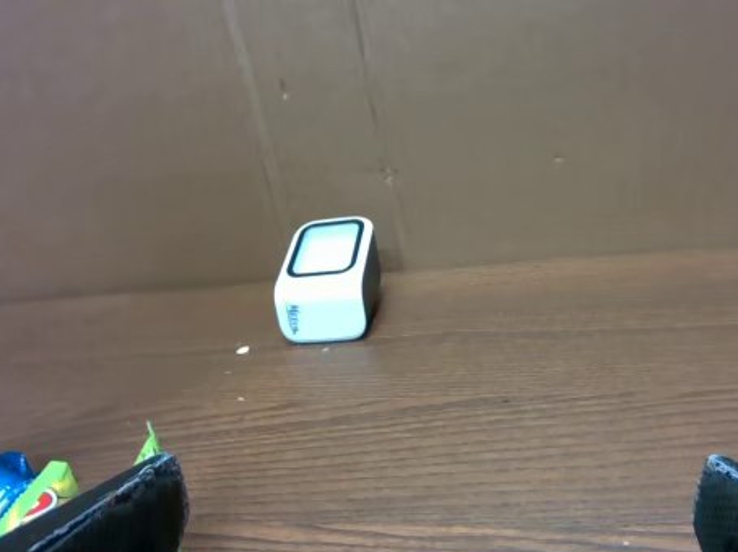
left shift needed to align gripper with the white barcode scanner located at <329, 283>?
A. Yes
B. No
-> A
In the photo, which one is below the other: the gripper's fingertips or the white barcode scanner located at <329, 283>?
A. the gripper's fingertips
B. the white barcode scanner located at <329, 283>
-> A
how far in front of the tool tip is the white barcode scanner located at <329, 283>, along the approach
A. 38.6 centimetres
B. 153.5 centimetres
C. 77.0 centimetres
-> A
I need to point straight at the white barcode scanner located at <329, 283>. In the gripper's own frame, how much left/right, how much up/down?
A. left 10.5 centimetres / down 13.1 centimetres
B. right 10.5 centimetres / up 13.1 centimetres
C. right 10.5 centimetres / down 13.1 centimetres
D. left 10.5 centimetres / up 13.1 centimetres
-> A
